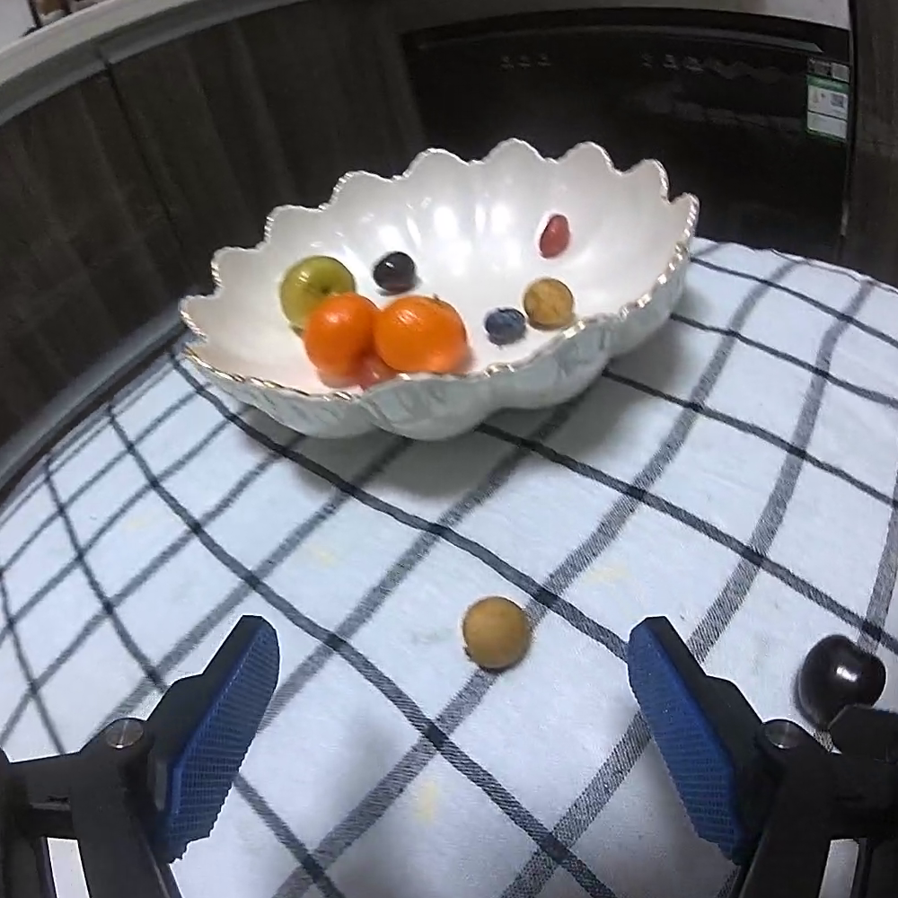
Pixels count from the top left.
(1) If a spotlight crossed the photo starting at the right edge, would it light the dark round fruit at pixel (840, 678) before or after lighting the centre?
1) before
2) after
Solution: 1) before
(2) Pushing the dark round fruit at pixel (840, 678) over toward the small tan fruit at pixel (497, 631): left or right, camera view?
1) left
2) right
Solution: 1) left
